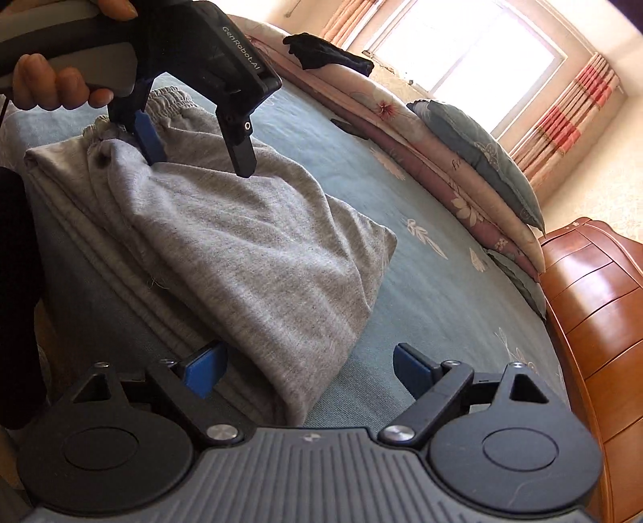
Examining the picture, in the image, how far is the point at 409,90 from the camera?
84.41 inches

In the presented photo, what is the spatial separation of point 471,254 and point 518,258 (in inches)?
17.40

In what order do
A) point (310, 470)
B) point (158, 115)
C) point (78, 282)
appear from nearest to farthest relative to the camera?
1. point (310, 470)
2. point (78, 282)
3. point (158, 115)

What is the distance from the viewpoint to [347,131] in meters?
0.875

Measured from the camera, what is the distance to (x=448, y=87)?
6.750 feet

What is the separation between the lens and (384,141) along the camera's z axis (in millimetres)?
1005

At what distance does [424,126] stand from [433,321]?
2.907 feet

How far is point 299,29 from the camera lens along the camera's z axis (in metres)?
2.072

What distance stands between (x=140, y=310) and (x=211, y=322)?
0.166 feet

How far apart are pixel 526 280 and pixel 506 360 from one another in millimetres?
748

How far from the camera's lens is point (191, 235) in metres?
0.156

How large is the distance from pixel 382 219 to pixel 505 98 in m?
2.522

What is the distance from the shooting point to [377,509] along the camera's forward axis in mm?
36

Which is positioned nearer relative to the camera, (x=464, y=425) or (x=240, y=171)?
(x=464, y=425)

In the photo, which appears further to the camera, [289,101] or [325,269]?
[289,101]

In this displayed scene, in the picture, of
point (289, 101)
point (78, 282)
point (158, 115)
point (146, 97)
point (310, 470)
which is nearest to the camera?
point (310, 470)

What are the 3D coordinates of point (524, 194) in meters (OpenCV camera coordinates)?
(0.824, -0.323, 0.920)

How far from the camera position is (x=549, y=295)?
104.8 cm

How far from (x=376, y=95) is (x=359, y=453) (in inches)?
45.82

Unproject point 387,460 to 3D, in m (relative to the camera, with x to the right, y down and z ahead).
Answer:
(0.014, 0.035, 0.048)

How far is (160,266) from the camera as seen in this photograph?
0.159 metres

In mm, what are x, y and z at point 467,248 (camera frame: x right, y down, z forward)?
(443, -84, 777)

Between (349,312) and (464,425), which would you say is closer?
(464,425)
